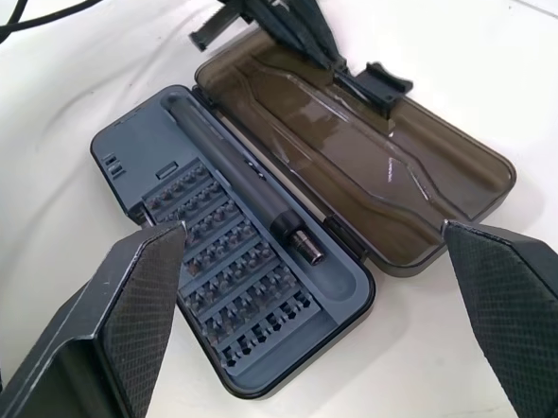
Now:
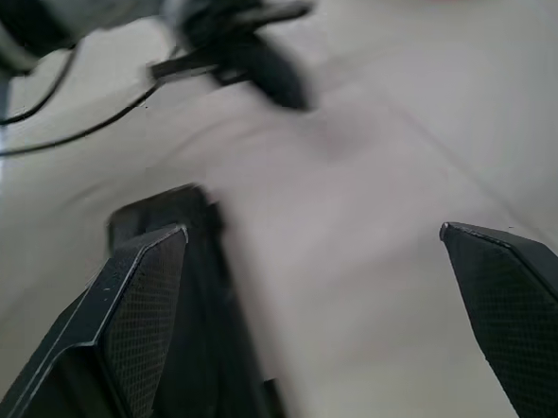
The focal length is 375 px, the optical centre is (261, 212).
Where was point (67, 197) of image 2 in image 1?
[45, 111]
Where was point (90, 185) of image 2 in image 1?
[67, 95]
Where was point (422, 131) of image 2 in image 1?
out of view
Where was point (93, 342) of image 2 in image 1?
on the gripper
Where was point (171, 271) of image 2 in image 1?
on the gripper
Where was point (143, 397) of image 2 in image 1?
on the gripper
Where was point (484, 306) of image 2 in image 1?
on the gripper
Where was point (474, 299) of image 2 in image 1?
on the gripper
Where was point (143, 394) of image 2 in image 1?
on the gripper
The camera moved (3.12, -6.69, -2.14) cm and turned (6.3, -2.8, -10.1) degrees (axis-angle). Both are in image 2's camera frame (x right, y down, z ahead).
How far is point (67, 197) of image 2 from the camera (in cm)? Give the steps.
Match in image 1: (45, 111)
Lens distortion: small
Corrected for the turn = (45, 111) rotated by (-6.3, 2.8, 10.1) degrees = (90, 123)
Shift in y = 123 - 197 = -74 px
Pixels from centre = 123 - 212 = -89 px
Depth = (focal length * move down - pixels from centre * move ahead) / shift = (375 * (-6.69) - (-89) * (-2.14)) / (-74) = (-2508.75 - 190.46) / (-74) = -2699.21 / (-74) = 36.5 cm
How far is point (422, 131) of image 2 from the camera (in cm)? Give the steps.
Match in image 1: out of view, so can't triangulate
Estimated depth: about 33.3 cm
